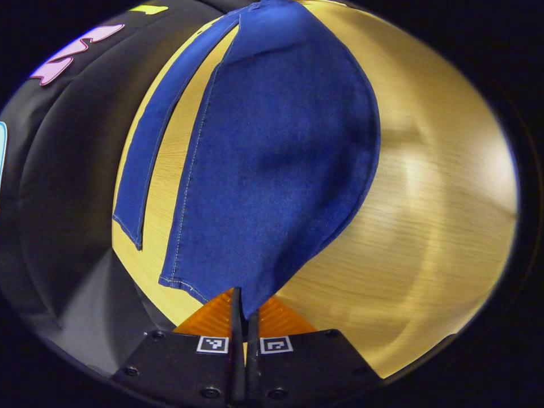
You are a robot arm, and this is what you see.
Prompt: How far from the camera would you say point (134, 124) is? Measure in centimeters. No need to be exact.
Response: 35 centimeters

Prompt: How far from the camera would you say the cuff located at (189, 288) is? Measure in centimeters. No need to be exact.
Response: 17 centimeters

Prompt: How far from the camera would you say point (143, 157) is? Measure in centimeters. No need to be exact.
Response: 27 centimeters

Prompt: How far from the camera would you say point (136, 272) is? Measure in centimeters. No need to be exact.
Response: 27 centimeters

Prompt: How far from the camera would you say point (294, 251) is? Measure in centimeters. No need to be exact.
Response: 12 centimeters

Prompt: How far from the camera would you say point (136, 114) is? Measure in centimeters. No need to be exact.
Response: 36 centimeters

